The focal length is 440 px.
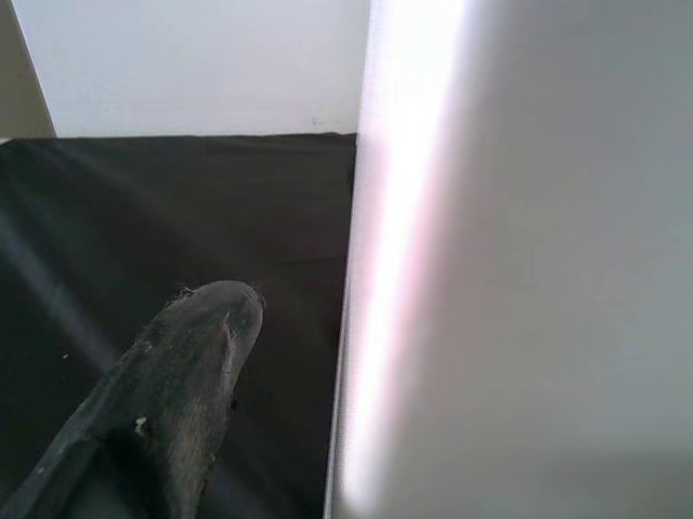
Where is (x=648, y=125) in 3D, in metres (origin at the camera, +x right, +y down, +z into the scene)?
(0.027, -0.011, 0.038)

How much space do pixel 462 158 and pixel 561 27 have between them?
13mm

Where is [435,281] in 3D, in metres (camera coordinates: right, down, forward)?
(0.010, 0.004, 0.049)

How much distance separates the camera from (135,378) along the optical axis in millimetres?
62

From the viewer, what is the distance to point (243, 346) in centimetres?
8.0

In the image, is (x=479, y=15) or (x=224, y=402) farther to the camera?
(x=224, y=402)

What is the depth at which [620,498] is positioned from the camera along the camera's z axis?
0.205 feet

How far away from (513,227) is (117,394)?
0.183 feet

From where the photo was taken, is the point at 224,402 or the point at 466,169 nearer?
the point at 466,169

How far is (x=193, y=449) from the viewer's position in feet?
0.213

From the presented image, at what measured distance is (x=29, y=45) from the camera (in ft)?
1.650

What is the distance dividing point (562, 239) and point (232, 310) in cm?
5.4

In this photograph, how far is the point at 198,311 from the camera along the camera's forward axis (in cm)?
7.7

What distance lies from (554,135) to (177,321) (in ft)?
0.204

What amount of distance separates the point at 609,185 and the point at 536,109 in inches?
0.41

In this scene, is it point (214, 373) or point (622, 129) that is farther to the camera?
point (214, 373)

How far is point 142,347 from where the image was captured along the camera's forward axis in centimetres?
6.7

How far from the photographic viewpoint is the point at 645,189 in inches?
1.60

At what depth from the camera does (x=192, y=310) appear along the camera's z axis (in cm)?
7.7

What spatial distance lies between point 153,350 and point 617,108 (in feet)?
0.217

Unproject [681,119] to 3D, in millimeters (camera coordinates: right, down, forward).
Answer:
(29, -11, 37)
